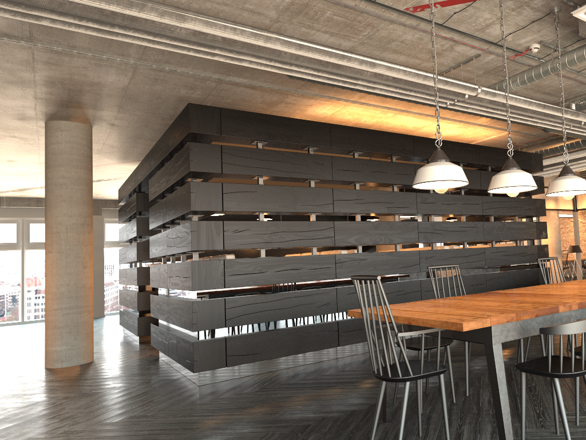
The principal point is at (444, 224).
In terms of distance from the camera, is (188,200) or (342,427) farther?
(188,200)

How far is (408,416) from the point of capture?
3362mm

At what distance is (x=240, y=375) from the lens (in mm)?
4808

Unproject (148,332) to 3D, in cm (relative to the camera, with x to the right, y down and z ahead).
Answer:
(-458, 166, 738)

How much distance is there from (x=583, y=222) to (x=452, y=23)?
15263mm

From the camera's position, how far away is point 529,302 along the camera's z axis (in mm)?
3033

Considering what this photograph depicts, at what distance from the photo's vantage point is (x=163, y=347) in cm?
568

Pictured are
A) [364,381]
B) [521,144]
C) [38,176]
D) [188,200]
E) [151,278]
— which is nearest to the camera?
[364,381]

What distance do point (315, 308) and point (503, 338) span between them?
3329 mm

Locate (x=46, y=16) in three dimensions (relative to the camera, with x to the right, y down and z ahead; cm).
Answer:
(-246, -128, 294)

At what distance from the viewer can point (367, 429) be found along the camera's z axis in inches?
124

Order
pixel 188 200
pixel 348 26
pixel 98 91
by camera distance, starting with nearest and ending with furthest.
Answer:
pixel 348 26, pixel 188 200, pixel 98 91

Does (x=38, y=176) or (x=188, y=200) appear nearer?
(x=188, y=200)

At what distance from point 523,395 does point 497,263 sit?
4559 mm

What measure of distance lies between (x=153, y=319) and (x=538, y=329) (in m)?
7.00

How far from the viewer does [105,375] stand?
208 inches

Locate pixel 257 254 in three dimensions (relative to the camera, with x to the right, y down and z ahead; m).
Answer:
(-4.17, 0.65, 10.63)

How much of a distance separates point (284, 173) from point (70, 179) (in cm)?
313

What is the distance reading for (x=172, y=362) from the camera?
217 inches

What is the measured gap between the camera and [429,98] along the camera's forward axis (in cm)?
485

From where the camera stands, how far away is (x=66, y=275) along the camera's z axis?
5971mm

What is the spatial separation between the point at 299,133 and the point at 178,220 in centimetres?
169
